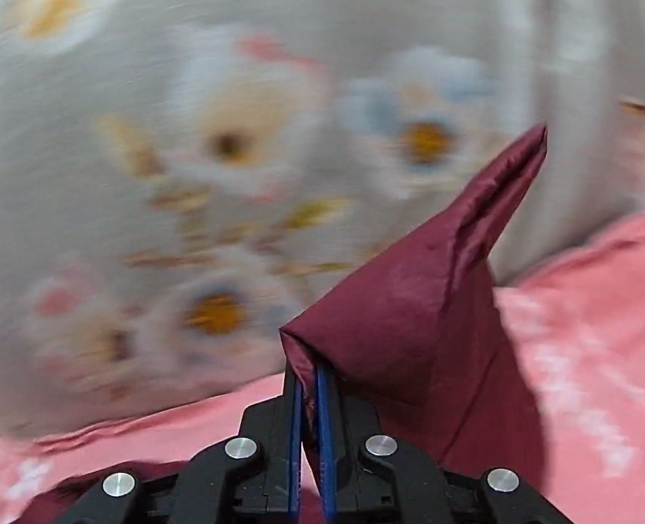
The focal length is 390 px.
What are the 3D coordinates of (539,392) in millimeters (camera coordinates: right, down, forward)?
(242, 142, 369)

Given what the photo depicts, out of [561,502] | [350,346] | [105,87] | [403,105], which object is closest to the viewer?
[350,346]

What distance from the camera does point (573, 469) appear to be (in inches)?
10.34

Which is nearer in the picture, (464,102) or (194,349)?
(464,102)

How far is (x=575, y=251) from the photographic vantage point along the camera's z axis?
42.4cm

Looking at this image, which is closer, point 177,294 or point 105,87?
point 105,87

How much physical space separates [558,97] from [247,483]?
1.503 ft

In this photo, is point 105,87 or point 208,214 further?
point 208,214

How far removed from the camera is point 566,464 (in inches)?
10.67

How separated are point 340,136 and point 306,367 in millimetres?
307

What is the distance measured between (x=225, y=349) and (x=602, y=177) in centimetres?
52.1

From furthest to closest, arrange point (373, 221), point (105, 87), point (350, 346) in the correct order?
point (373, 221) > point (105, 87) > point (350, 346)

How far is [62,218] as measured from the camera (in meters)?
0.324

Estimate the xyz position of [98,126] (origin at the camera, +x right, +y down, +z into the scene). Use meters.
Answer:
(-0.207, -0.128, 0.306)

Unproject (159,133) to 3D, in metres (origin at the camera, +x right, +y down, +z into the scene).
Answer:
(-0.150, -0.121, 0.329)

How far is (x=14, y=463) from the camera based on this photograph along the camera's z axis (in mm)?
485

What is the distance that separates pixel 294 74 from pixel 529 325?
378 millimetres

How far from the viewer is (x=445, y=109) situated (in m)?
0.366

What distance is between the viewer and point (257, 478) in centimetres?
7.0

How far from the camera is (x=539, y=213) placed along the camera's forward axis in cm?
41.2

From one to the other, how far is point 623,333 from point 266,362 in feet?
1.475

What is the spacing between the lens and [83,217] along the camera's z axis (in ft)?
1.089

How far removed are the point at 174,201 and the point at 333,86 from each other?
0.618ft
